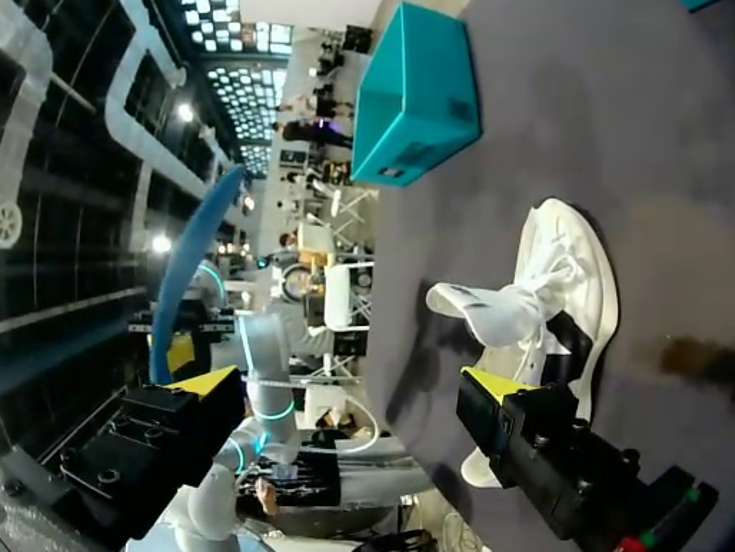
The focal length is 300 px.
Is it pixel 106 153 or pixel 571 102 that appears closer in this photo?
pixel 571 102

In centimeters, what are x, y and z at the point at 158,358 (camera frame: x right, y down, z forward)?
(-16.9, 7.0, 19.6)

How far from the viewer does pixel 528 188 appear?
34.1 centimetres

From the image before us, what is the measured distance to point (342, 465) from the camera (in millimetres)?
1387

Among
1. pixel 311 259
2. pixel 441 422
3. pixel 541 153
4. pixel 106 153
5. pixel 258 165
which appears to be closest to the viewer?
pixel 541 153

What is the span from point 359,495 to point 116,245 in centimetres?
552.7

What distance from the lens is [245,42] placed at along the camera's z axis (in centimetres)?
443.8

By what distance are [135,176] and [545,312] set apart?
631.2 centimetres

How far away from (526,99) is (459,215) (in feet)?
0.78

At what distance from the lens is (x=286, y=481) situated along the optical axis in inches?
47.89

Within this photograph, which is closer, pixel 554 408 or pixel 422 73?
pixel 554 408

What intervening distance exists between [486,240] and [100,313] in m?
5.87

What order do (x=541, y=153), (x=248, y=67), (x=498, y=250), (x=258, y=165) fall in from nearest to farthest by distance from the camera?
(x=541, y=153), (x=498, y=250), (x=248, y=67), (x=258, y=165)

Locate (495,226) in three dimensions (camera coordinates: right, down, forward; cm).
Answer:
(18.9, -7.1, 41.2)

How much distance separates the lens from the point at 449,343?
0.52 m

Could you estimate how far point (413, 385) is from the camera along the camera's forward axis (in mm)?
639

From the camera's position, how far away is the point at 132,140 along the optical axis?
3.84m

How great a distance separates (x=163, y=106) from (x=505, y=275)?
695.9 cm

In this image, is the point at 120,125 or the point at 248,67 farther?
the point at 248,67

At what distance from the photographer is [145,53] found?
10.739ft

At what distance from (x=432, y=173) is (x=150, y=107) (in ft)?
20.96

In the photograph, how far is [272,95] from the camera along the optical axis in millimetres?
5612

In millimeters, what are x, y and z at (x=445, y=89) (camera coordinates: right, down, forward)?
(133, -306, 417)
